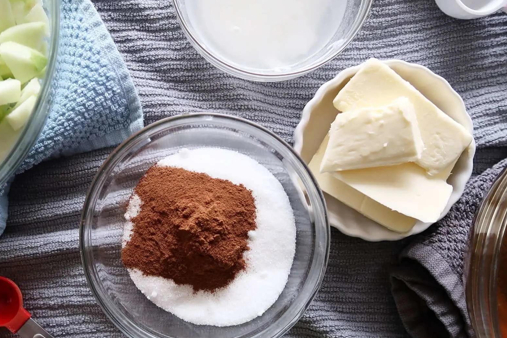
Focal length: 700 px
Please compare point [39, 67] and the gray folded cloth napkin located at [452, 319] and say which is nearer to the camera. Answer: Point [39, 67].
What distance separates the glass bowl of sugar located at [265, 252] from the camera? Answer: 39.1 cm.
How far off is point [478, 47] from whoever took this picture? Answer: 41.4 cm.
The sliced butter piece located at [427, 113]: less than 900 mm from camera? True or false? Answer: True.
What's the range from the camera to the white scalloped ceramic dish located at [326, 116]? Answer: 40.6 cm.
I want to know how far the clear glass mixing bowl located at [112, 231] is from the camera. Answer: 40.8 cm.
